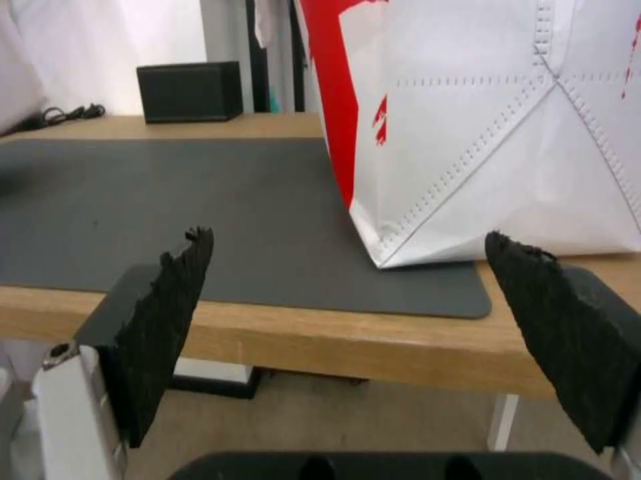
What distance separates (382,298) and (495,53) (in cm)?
13.9

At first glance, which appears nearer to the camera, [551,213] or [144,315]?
[144,315]

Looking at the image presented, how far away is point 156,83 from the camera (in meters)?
0.737

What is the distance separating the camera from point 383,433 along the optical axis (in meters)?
1.029

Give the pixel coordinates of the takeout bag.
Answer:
(495, 120)

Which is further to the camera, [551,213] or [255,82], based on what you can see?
[255,82]

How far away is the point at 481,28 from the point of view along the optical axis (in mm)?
196

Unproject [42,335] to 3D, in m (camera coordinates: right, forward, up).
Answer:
(-0.212, 0.243, -0.055)

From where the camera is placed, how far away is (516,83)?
205mm

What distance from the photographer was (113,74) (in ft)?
2.870

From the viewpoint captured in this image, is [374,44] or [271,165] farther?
[271,165]

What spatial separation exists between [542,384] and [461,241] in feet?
0.275

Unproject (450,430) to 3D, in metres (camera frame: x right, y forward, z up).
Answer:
(0.416, 1.036, -0.462)

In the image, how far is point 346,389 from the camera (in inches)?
45.66

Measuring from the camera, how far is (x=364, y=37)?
204 millimetres

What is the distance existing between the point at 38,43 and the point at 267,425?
106.7 centimetres

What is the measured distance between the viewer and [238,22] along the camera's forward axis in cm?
95.8

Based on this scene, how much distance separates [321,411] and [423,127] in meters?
1.009
